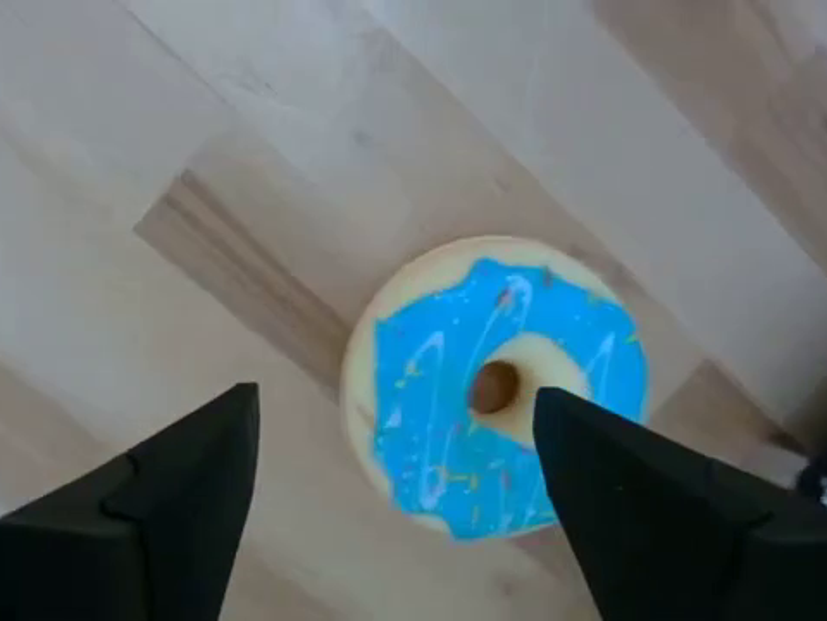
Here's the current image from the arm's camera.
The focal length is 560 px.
<question>Measured only along the gripper's pointing direction, how far away from the fingertips is the blue donut seen at x=462, y=473? I need it in centimetres.</question>
<answer>~2.9 cm</answer>
<question>In the wrist camera's image, what's the vertical gap between the blue donut seen at x=462, y=473 and the gripper's pointing direction? I need it in centimetres.</question>
<answer>3.6 cm down</answer>
<question>I'm aiming for the blue donut seen at x=462, y=473: left or right from here?</question>
<answer>right</answer>
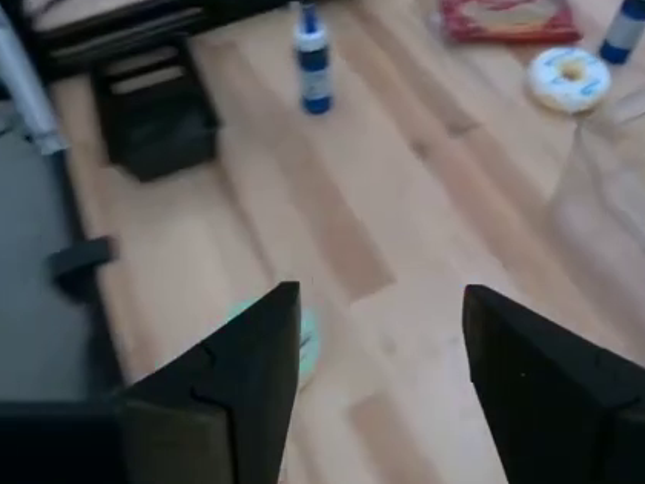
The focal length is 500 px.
<question>Measured only along the gripper's pointing direction, how far away from the fingertips is the small blue-capped bottle seen at x=310, y=31? I need it in centimetres.</question>
<answer>~41.1 cm</answer>
<question>In the wrist camera's image, what's the vertical gap between the small blue-capped bottle seen at x=310, y=31 and the gripper's pointing direction? I need it in centimetres.</question>
<answer>5.7 cm up</answer>
<question>I'm aiming for the small blue-capped bottle seen at x=310, y=31: left or right from here?</question>
<answer>left</answer>
